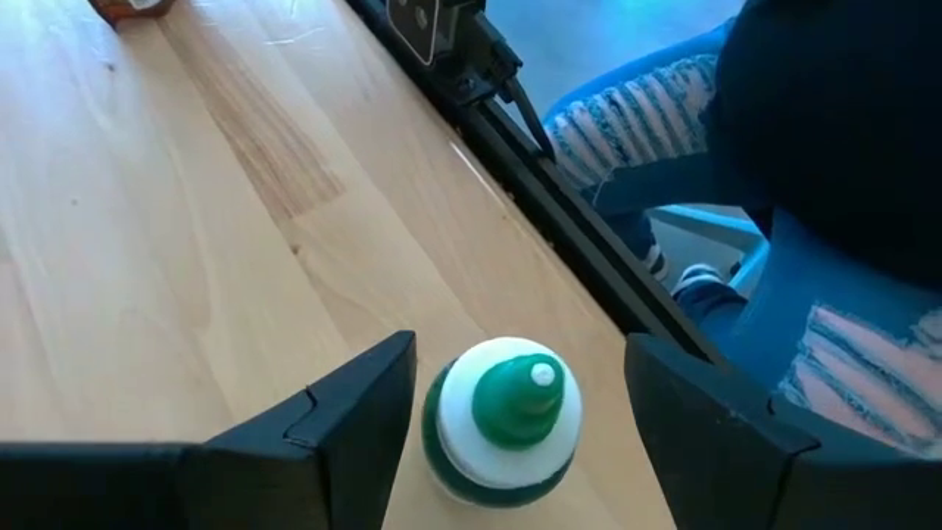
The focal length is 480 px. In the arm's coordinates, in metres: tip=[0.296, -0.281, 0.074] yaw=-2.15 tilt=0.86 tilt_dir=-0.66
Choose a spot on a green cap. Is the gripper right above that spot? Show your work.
Green cap: at (507, 420)
Spot straight below the gripper: (519, 352)
Offset right in the image ~ -0.007 m
Offset up in the image ~ -0.020 m
Image right, in the arm's axes = (cos(yaw), sin(yaw)) = (cos(-2.15), sin(-2.15)) = (-0.547, -0.837)
Image up, in the arm's axes = (-sin(yaw), cos(yaw)) = (0.837, -0.547)
Move = offset right * image right + offset up * image up = -0.007 * (-0.547, -0.837) + (-0.020) * (0.837, -0.547) = (-0.013, 0.017) m
Target = tip + move = (0.296, -0.281) + (-0.013, 0.017) = (0.283, -0.264) m
Distance to move = sqrt((-0.013)**2 + 0.017**2) = 0.021 m
Lined up (within 0.02 m)? 0.021 >= 0.02, so no
